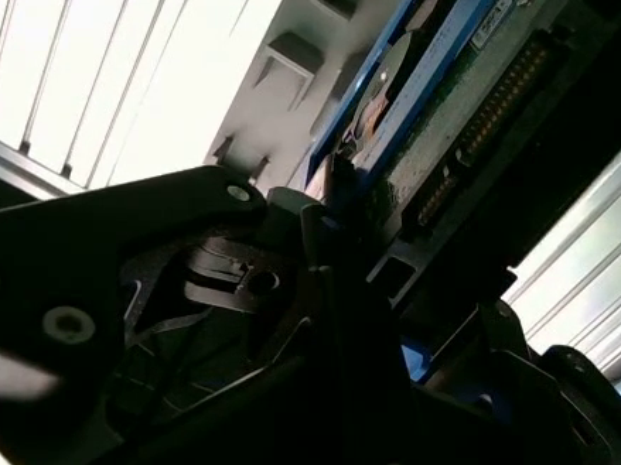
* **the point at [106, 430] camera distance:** 7.1 centimetres
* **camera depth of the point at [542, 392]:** 9.5 centimetres
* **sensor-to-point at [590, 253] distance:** 46.9 centimetres
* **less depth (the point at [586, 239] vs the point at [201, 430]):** the point at [201, 430]
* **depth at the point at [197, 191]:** 10.7 centimetres
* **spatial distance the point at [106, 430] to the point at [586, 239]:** 47.2 centimetres
